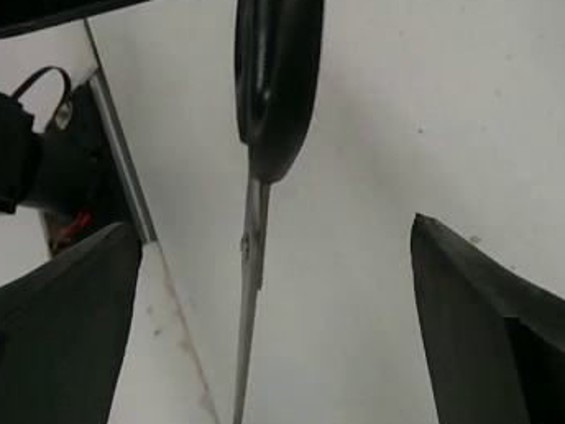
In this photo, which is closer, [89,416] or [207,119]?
[89,416]

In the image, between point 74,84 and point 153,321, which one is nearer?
point 153,321

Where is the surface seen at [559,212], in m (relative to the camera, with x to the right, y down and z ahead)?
(0.131, 0.000, 0.304)

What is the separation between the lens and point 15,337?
0.087 metres

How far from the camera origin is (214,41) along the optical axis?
1.649 ft

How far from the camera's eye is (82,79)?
618 mm

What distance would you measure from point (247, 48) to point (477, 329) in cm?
7.6

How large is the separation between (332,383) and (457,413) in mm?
269

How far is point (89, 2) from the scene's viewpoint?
157 millimetres

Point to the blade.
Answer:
(248,313)

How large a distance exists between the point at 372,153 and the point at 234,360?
16.1cm

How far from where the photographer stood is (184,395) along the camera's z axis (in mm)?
451

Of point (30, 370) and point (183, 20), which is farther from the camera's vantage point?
point (183, 20)

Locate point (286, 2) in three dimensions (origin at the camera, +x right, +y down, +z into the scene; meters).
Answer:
(0.001, -0.038, 0.114)

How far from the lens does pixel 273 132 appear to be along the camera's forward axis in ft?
0.413

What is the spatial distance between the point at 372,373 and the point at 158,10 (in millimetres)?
371

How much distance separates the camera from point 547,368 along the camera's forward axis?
72 mm

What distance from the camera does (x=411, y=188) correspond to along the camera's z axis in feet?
1.184
